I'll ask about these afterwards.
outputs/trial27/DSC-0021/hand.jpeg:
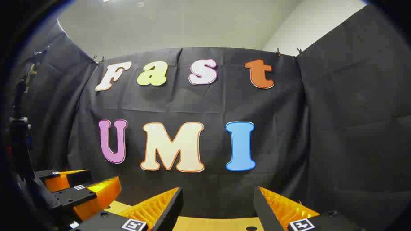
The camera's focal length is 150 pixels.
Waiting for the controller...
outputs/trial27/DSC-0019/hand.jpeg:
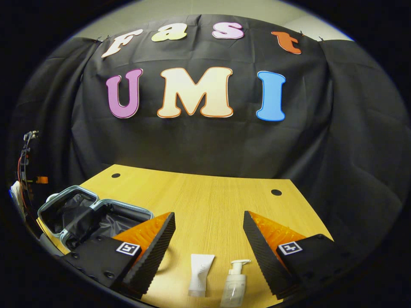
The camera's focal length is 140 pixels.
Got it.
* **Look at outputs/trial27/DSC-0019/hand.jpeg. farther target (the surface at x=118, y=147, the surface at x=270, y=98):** the surface at x=118, y=147
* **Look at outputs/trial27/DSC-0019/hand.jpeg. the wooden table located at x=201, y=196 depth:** 0.528m
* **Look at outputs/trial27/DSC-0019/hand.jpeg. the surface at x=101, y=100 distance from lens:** 0.598m
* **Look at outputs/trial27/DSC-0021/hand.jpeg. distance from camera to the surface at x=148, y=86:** 0.882m
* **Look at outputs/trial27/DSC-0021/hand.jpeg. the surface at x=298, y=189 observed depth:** 0.601m
